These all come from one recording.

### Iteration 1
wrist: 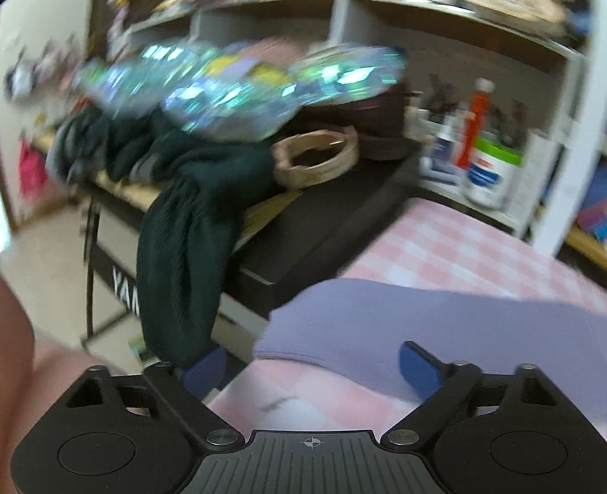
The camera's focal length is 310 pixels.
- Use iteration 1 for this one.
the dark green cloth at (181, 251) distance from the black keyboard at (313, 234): 10 cm
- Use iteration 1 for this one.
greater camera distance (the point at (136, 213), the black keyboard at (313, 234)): the point at (136, 213)

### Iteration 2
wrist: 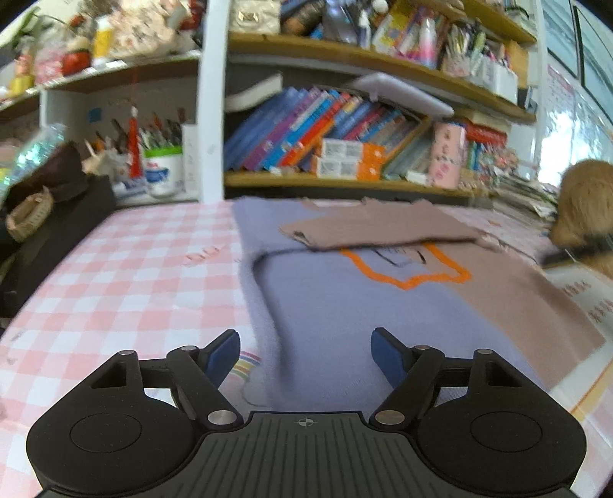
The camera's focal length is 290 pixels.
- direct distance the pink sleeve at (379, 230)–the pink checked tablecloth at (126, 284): 31 cm

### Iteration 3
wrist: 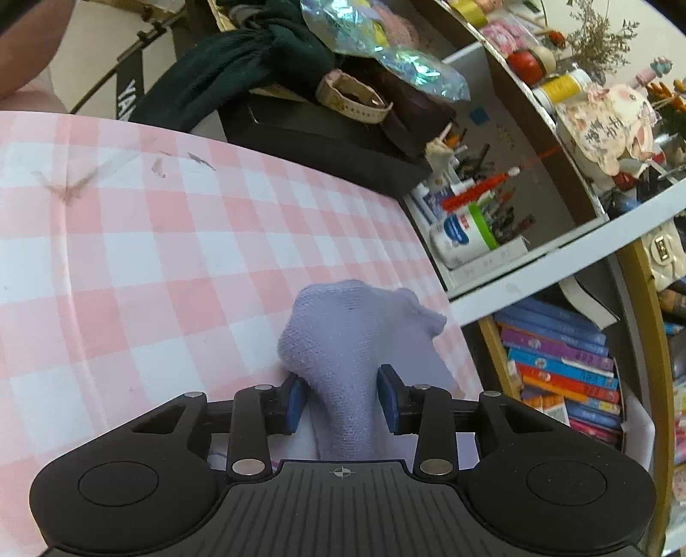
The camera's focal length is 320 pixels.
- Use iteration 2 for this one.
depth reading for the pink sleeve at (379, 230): 37 cm
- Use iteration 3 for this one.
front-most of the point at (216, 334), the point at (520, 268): the point at (216, 334)
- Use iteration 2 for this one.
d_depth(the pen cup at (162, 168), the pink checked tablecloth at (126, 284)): 26 cm
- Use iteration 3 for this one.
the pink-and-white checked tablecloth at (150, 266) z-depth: 12 cm
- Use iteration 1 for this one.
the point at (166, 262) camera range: 23 cm
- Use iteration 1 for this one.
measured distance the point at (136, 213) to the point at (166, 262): 11 cm
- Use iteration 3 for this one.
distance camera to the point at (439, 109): 35 cm
